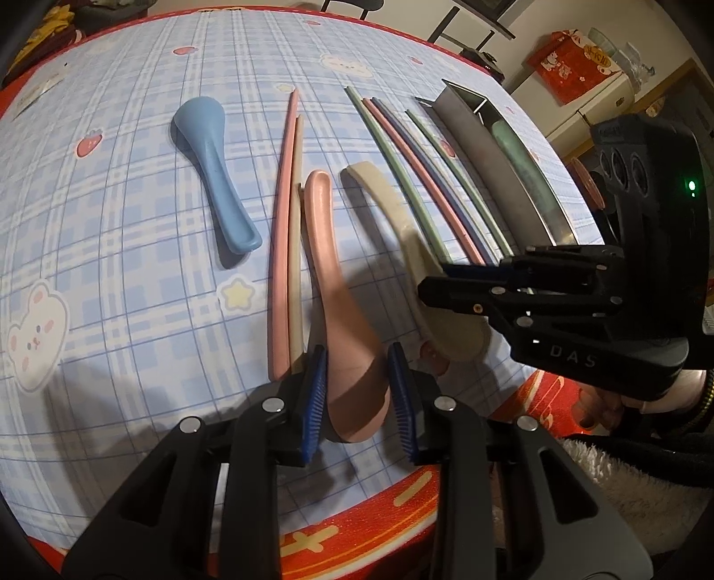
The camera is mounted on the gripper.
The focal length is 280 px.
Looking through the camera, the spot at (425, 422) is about 3 inches away.
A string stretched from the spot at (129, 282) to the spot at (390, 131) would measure 9 inches.
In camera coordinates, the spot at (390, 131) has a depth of 8 inches.
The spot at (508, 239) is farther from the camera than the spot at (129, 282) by 5 inches.
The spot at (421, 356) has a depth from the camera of 6 inches.
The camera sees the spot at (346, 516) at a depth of 4 inches.
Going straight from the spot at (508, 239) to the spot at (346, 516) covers 10 inches.
